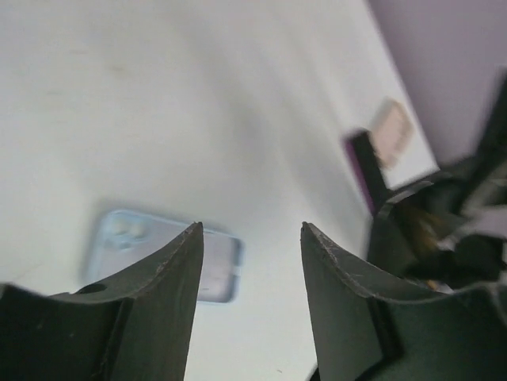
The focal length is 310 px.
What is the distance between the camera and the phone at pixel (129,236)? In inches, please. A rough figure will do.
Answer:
11 inches
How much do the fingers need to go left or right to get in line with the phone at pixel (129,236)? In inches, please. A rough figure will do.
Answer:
5 inches to the left
